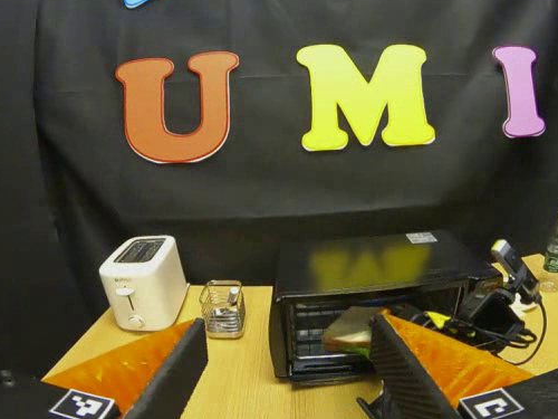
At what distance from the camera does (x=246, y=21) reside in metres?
0.701

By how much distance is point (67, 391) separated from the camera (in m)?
0.075

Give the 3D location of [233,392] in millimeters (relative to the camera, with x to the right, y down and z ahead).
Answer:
(-67, 304, 452)

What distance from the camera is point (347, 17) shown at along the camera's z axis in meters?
0.704

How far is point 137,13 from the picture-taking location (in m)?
0.677

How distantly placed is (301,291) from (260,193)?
1.282 feet

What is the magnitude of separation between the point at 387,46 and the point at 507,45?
0.342 m

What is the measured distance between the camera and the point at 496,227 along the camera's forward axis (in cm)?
80.0

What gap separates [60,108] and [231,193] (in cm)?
49.0

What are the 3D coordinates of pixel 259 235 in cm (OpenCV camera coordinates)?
(-4.4, 6.6, 79.2)

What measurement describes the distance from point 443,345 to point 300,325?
457mm

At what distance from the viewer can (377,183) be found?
77.0 centimetres

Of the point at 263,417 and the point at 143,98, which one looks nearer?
the point at 263,417

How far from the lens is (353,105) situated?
2.461ft

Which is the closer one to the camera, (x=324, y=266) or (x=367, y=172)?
(x=324, y=266)

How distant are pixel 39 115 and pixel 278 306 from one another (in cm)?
77.0

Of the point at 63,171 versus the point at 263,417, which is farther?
the point at 63,171

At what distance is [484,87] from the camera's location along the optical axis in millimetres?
720

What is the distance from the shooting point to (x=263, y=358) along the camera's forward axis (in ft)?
1.754

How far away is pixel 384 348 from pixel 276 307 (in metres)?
0.301

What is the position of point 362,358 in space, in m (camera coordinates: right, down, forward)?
(0.116, 0.247, 0.465)
